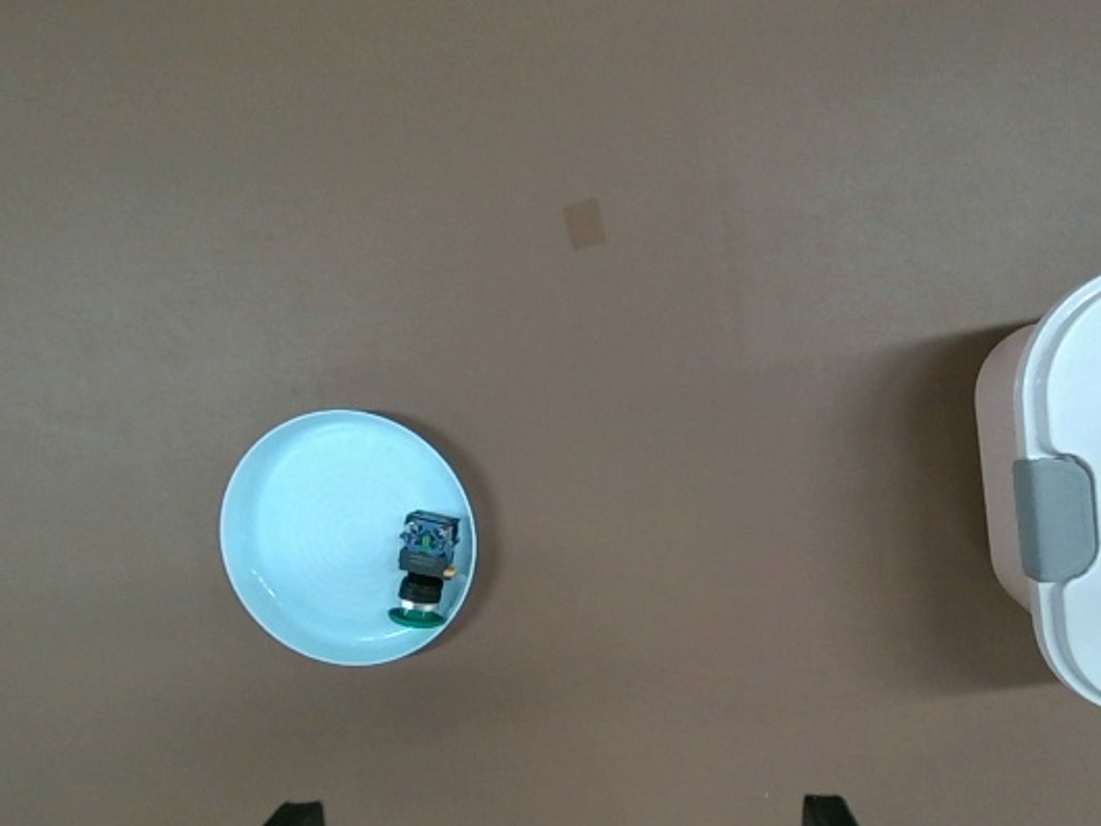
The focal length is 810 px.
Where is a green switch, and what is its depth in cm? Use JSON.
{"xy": [427, 566], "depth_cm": 55.8}
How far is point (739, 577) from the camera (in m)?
0.578
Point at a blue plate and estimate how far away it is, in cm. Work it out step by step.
Location: (300, 541)
Opposite edges: (219, 537), (477, 537)
Size in the image = 477 − 219 = 258 px
Real size ≈ 18.7 cm
Depth = focal length × real size ÷ size in the image = 810 × 18.7 ÷ 258 = 58.7 cm
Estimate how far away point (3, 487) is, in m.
0.594
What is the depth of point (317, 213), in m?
0.552
